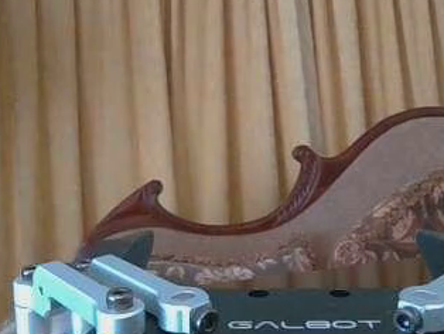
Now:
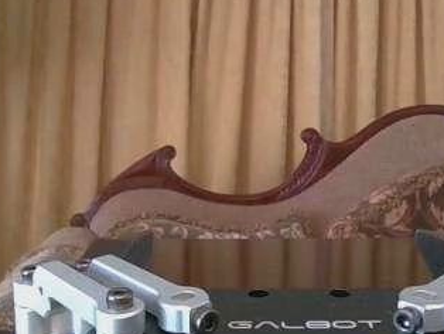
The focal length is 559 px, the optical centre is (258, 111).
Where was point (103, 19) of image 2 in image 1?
[73, 54]
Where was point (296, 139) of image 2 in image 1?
[287, 158]
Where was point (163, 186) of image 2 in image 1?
[152, 224]
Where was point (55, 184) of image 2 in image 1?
[38, 234]
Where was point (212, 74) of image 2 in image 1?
[193, 100]
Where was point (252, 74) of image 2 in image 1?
[234, 96]
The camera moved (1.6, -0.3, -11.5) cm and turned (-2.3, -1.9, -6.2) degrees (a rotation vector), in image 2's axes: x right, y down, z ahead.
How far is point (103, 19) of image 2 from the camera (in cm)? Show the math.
Same point in image 1: (73, 54)
Lens distortion: small
With the camera's turn undone = (73, 54) rotated by (2.3, 1.9, 6.2) degrees = (101, 13)
Shift in y = 13 - 19 = -6 px, too small to triangulate
Estimated depth ≈ 259.1 cm
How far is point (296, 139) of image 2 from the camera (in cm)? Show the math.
Same point in image 1: (287, 158)
Lens distortion: small
With the camera's turn undone = (287, 158) rotated by (2.3, 1.9, 6.2) degrees = (301, 139)
Shift in x = 301 - 296 = 5 px, too small to triangulate
Estimated depth ≈ 262.2 cm
